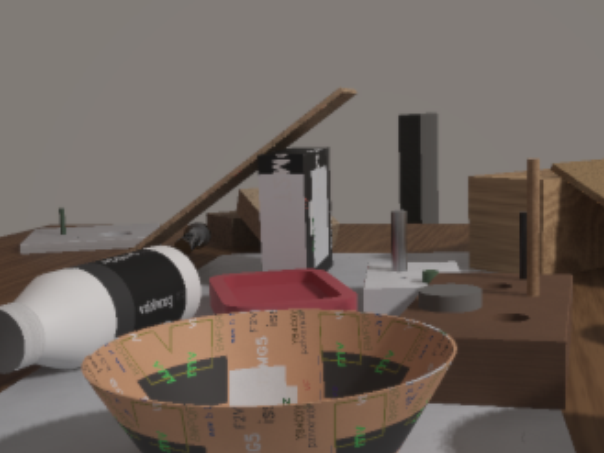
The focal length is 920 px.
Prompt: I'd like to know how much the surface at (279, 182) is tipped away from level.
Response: 90°.

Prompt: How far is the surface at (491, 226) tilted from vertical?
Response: 0°.

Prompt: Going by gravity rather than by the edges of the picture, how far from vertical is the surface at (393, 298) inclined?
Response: 2°.

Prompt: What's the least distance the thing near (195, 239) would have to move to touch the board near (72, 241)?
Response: 32 mm.

